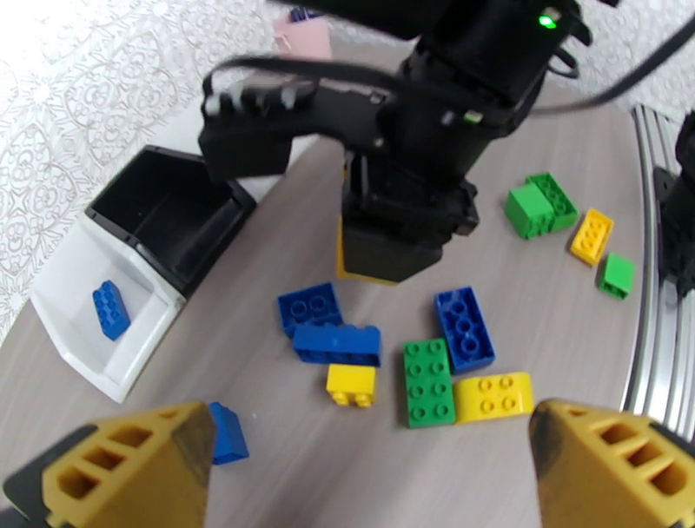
Moving the blue lego at (112, 314) which way, left or right, would make it more off-centre in the picture?

Left.

Would the yellow lego at (491, 397) have to shift left in the image to move horizontally toward the blue lego at (112, 314)?

Yes.

If the camera were rotated 180 degrees about its viewing axis, would the blue brick at (472, 351) appear to the right of the gripper?

No.

